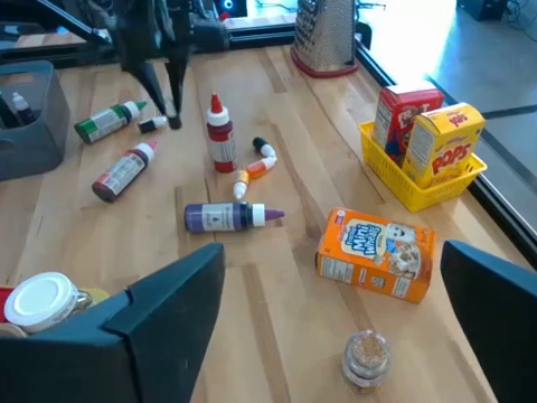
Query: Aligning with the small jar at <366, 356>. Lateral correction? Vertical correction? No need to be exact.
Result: 4 centimeters right; 17 centimeters down.
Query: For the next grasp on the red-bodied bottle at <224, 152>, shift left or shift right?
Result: Left.
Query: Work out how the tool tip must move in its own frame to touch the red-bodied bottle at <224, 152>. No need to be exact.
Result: 13 centimeters left; 6 centimeters down; 40 centimeters forward.
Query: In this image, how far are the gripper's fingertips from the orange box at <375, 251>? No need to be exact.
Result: ~29 centimeters.
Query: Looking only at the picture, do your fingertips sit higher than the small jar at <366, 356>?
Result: Yes.
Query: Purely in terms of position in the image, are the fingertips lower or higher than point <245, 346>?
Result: Higher.
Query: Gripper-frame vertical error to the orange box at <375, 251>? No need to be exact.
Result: 14 centimeters down.
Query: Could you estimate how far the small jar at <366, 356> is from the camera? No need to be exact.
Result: ~30 centimeters.
